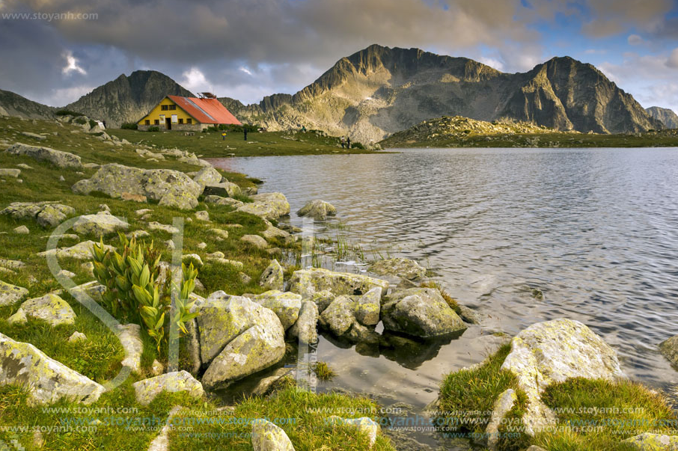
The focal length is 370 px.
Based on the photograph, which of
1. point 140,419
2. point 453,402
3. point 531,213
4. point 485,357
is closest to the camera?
point 140,419

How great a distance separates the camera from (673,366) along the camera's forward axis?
947 centimetres

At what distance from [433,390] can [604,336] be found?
6200mm

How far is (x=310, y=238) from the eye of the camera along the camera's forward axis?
21704mm

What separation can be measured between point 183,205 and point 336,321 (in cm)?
1571

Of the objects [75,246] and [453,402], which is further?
[75,246]

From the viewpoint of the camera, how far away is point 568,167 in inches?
2799

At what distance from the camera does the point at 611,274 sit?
16.0 m

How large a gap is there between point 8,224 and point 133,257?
10.6 m

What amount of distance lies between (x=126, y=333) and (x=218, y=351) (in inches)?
81.3

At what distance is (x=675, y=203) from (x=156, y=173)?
142ft

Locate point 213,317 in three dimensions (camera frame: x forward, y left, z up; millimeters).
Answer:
(9158, 3119, -2291)

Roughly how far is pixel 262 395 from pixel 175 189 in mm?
19180

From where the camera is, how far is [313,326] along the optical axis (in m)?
11.0

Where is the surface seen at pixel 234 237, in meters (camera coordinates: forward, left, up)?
(18.18, 5.16, -0.59)

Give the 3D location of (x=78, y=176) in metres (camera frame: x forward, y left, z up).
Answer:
(26.16, 18.52, 3.50)

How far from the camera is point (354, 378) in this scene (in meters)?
9.05

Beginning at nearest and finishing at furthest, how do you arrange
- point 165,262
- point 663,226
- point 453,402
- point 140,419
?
point 140,419, point 453,402, point 165,262, point 663,226

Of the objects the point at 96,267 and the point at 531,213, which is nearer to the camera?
the point at 96,267

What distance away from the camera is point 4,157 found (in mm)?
25488

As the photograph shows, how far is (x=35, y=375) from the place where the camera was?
602cm

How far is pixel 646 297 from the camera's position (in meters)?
13.7

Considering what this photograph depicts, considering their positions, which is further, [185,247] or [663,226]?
[663,226]
